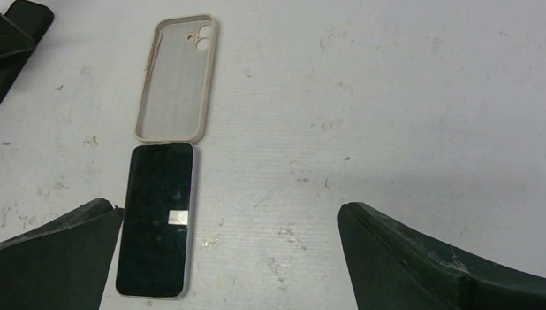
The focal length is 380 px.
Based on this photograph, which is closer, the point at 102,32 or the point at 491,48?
the point at 491,48

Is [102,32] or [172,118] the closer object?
[172,118]

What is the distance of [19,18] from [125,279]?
38.6 centimetres

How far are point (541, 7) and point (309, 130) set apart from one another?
229 millimetres

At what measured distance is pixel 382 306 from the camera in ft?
0.367

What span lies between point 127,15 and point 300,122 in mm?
264

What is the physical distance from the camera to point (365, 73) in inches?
14.69

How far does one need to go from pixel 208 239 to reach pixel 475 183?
229mm

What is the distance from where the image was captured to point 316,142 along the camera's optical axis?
35.9cm

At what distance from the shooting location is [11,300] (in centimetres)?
7.3

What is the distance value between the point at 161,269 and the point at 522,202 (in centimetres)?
30.1

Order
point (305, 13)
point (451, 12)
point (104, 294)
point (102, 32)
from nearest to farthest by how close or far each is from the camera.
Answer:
point (104, 294), point (451, 12), point (305, 13), point (102, 32)

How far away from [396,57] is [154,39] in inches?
10.28

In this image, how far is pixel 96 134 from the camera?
40.8 centimetres

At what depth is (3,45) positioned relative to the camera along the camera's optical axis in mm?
422

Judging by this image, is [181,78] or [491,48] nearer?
[491,48]

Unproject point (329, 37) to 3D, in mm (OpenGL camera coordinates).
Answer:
(56, 117, -393)

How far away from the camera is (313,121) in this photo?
14.41 inches

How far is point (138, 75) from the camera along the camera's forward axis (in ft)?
1.391

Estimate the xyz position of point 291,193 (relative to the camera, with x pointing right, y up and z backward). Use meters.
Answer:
(0.016, -0.034, -0.347)

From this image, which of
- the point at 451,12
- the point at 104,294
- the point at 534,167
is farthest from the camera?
the point at 451,12

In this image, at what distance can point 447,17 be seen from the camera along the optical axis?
37.7 cm

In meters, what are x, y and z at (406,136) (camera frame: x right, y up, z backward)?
(0.115, 0.016, -0.345)
